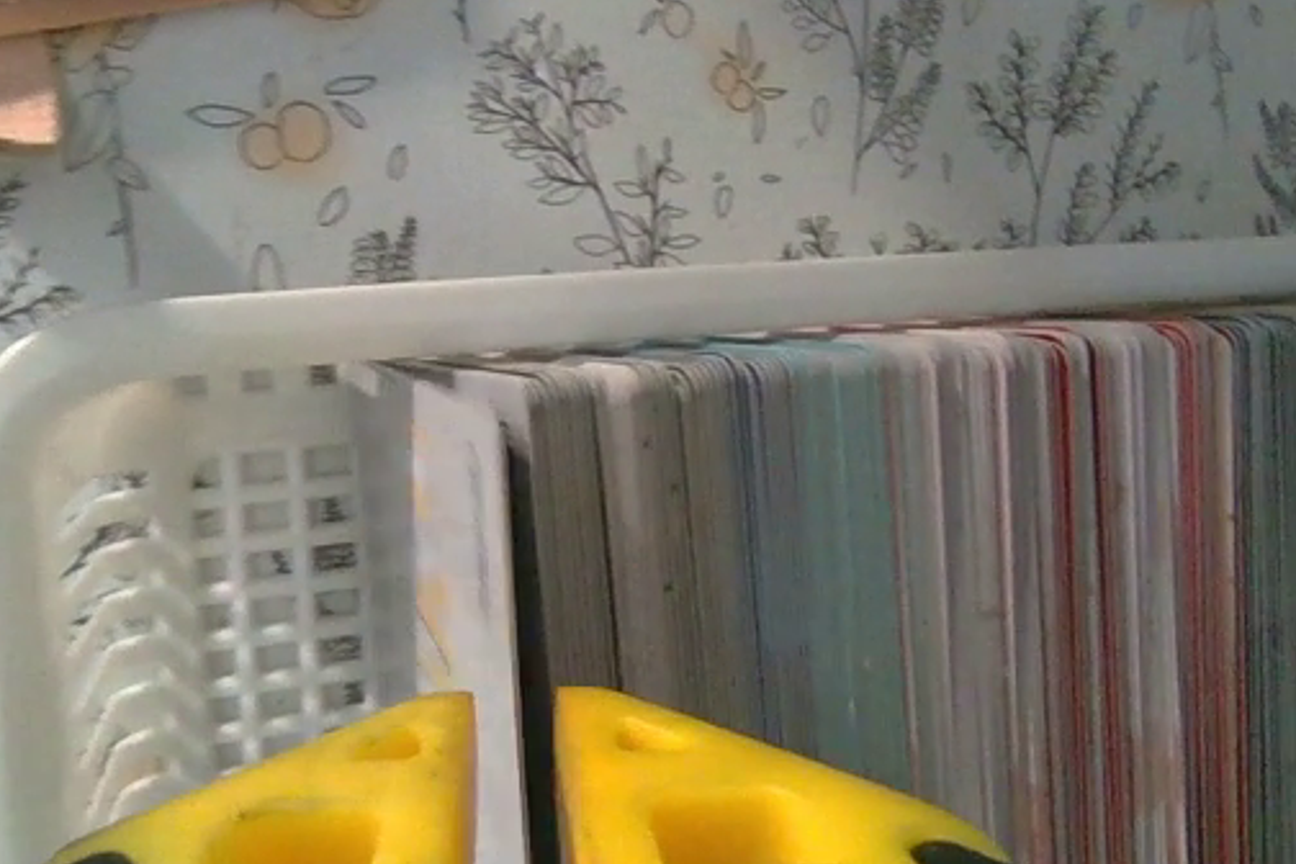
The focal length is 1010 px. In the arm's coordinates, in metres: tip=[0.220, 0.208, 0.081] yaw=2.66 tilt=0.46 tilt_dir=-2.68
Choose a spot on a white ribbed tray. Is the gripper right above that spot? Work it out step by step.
White ribbed tray: pixel (705, 312)
Going straight down, the gripper lands at: (400, 567)
Offset right in the picture ≈ 0.032 m
Offset up in the picture ≈ 0.037 m
Picture right, in the arm's axes = (cos(yaw), sin(yaw)) = (cos(2.66), sin(2.66)) = (-0.886, 0.463)
Picture up, in the arm's axes = (-sin(yaw), cos(yaw)) = (-0.463, -0.886)
Move = offset right * picture right + offset up * picture up = 0.032 * (-0.886, 0.463) + 0.037 * (-0.463, -0.886) = (-0.045, -0.018) m
New position = tip + move = (0.220, 0.208) + (-0.045, -0.018) = (0.175, 0.190) m
Distance to move = sqrt((-0.045)^2 + (-0.018)^2) = 0.048 m
Lined up (within 0.02 m)? 0.048 >= 0.02, so no
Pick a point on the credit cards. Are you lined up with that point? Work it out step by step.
Credit cards: pixel (885, 615)
Going straight down, the gripper lands at: (400, 567)
Offset right in the picture ≈ 0.048 m
Offset up in the picture ≈ 0.003 m
Picture right, in the arm's axes = (cos(yaw), sin(yaw)) = (cos(2.66), sin(2.66)) = (-0.886, 0.463)
Picture up, in the arm's axes = (-sin(yaw), cos(yaw)) = (-0.463, -0.886)
Move = offset right * picture right + offset up * picture up = 0.048 * (-0.886, 0.463) + 0.003 * (-0.463, -0.886) = (-0.044, 0.020) m
New position = tip + move = (0.220, 0.208) + (-0.044, 0.020) = (0.176, 0.228) m
Distance to move = sqrt((-0.044)^2 + 0.020^2) = 0.048 m
Lined up (within 0.02 m)? 0.048 >= 0.02, so no
